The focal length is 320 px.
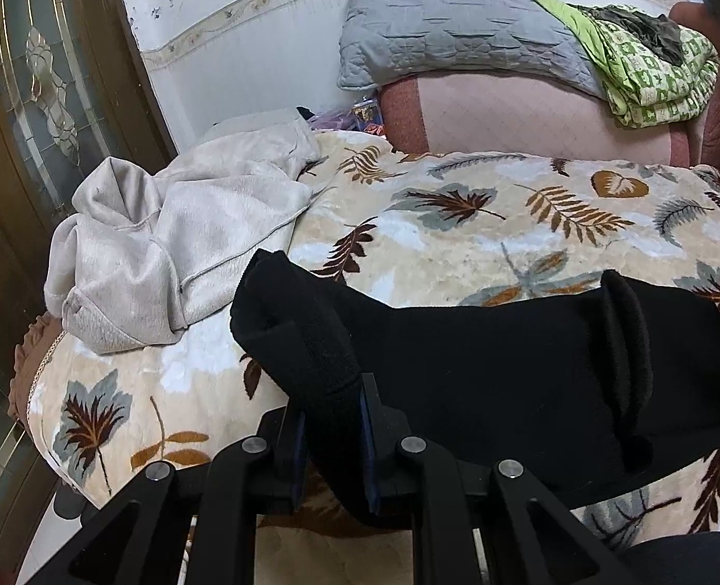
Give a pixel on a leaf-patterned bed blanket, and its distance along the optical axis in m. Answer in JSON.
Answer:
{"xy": [479, 230], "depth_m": 0.329}

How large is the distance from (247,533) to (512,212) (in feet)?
1.305

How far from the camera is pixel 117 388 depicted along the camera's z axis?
228 mm

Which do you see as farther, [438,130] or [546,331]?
[438,130]

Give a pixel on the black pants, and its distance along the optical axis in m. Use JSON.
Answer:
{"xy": [495, 376], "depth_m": 0.160}

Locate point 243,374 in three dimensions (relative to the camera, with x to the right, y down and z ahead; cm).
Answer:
(-8.6, 6.1, 22.2)

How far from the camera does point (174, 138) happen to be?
100.2 cm

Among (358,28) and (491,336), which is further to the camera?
(358,28)

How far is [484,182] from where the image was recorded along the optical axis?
0.427 m

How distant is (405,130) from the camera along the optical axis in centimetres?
62.2

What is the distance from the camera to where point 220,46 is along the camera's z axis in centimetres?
79.0

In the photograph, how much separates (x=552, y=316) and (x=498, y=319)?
0.039 m

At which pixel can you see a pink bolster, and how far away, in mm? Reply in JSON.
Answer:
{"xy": [505, 116], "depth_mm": 536}

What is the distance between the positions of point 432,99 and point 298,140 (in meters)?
0.309

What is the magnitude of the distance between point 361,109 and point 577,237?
1.723ft

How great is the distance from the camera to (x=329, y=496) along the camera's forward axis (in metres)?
0.153

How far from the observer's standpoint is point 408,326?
195 mm

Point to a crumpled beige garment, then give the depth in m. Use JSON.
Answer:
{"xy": [167, 251], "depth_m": 0.240}

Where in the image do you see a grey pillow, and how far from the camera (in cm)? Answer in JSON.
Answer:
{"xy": [458, 38], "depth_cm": 46.9}

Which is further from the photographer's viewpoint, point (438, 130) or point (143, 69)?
point (143, 69)

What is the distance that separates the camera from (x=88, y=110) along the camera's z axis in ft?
2.082

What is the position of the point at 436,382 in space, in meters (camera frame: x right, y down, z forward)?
(0.042, 0.049, 0.168)
